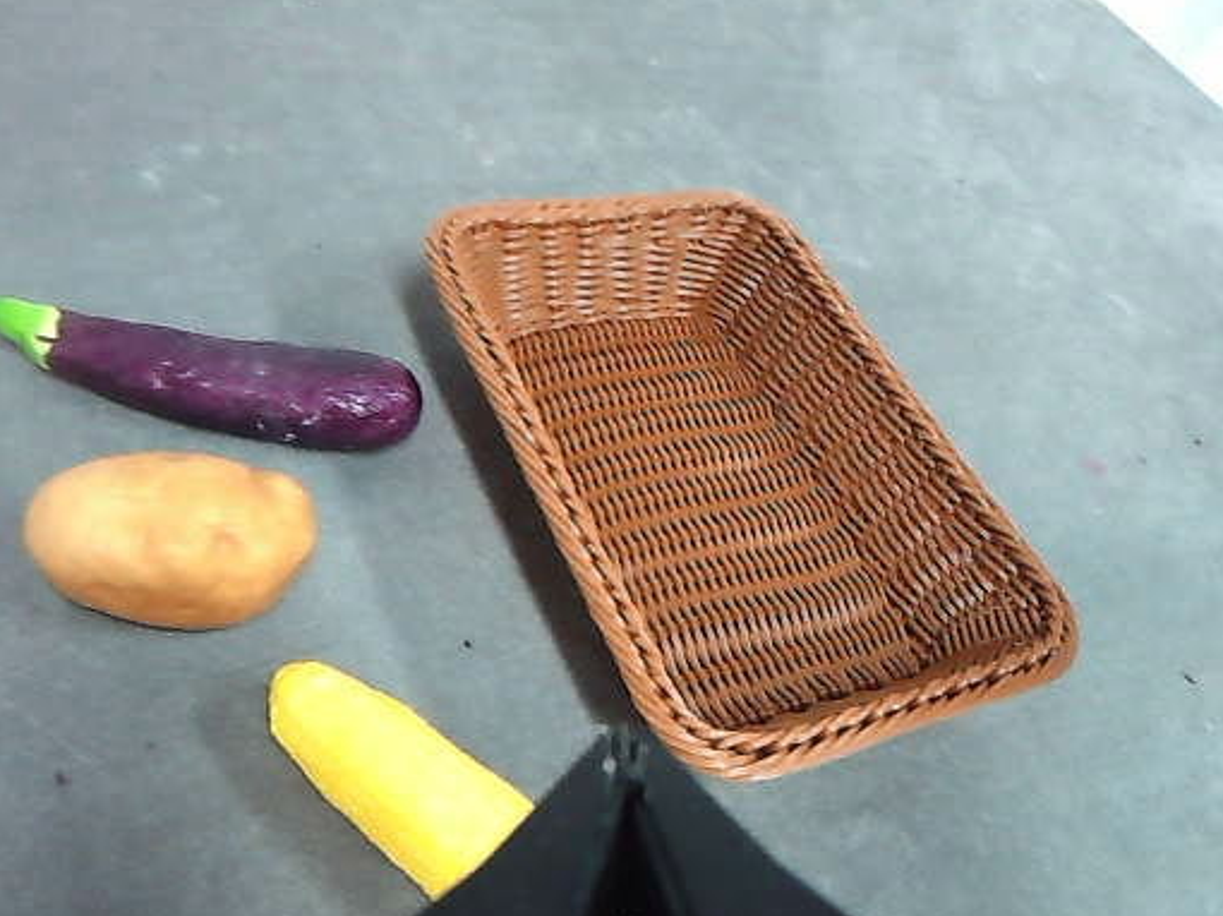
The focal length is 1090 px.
Question: I need to know which is nearer the camera, the basket or the eggplant.
Answer: the eggplant

Question: What's the actual width across the eggplant in millimetres?
Answer: 38 mm

